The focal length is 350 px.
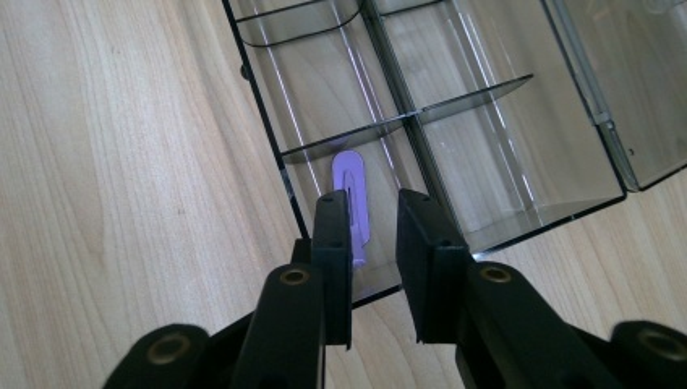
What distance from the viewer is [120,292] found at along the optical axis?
15.2cm

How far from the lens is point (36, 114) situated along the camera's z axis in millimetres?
155

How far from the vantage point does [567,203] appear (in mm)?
176

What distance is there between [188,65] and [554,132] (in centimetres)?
18.9

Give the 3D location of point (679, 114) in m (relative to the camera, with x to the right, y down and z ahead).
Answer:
(0.191, -0.045, 0.198)

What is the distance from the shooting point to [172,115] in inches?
6.40

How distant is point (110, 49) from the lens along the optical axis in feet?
0.532

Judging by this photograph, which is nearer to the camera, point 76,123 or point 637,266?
point 76,123

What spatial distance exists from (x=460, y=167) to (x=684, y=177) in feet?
0.432

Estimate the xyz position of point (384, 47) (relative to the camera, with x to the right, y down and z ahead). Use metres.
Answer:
(0.021, -0.073, 0.176)

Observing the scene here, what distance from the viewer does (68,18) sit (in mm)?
161

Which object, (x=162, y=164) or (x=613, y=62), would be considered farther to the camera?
(x=613, y=62)

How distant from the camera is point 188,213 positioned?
159 millimetres

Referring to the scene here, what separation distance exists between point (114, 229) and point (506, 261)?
0.185 metres

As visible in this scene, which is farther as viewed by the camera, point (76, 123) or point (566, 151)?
point (566, 151)

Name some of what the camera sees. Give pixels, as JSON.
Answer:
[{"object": "clear organizer box", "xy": [504, 136]}]

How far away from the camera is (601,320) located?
7.08 inches
